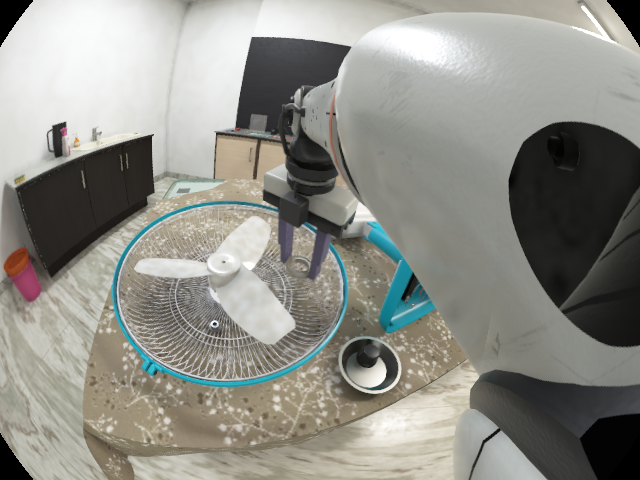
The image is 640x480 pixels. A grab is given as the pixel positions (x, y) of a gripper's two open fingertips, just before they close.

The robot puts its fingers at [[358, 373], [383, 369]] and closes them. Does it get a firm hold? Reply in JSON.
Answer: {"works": false, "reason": "slips"}

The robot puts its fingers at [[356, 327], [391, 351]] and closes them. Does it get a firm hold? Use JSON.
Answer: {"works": false, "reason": "slips"}

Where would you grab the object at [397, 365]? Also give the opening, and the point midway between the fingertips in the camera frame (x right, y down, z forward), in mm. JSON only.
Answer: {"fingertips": [[339, 343], [375, 371]], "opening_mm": 88, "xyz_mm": [68, 215, 368]}

